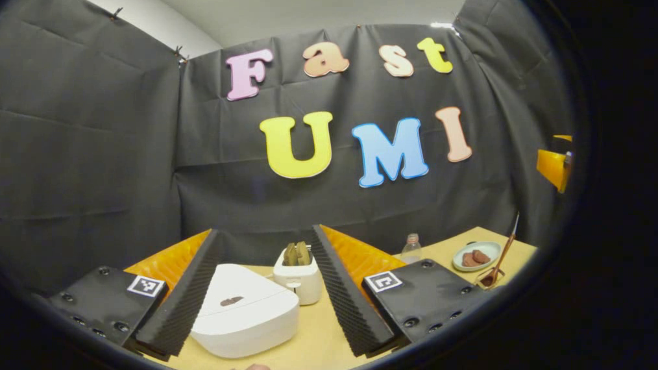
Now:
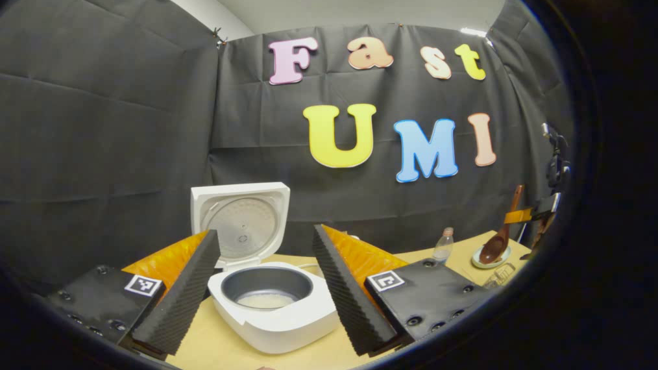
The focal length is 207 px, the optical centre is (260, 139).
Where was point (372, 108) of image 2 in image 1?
[328, 115]
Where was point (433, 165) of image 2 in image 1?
[399, 167]
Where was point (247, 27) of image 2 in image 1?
[216, 42]
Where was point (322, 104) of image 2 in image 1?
[278, 116]
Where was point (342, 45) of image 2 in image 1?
[297, 54]
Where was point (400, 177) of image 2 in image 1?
[363, 182]
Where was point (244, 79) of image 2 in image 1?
[204, 97]
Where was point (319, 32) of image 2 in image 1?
[275, 42]
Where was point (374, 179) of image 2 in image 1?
[337, 186]
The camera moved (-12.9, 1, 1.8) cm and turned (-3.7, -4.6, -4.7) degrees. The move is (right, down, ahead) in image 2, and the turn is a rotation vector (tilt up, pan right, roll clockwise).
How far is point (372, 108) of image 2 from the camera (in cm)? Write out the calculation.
Same point in image 1: (328, 115)
Lens distortion: too large to triangulate
Estimated depth ≈ 88.6 cm
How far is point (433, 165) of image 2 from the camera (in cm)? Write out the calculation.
Same point in image 1: (399, 167)
Lens distortion: too large to triangulate
Estimated depth ≈ 70.9 cm
